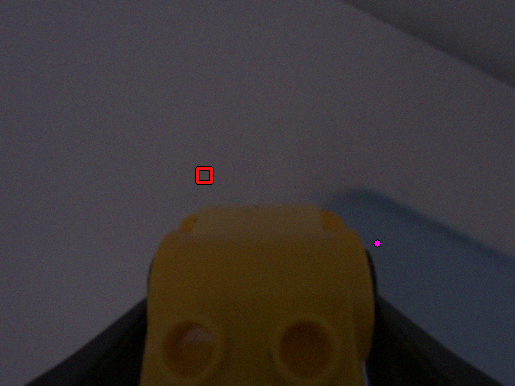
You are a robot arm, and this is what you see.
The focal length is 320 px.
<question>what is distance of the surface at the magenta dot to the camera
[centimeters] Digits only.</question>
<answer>24.1</answer>
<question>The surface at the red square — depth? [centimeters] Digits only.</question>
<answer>23.8</answer>
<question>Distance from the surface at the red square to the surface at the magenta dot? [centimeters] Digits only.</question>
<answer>14.1</answer>
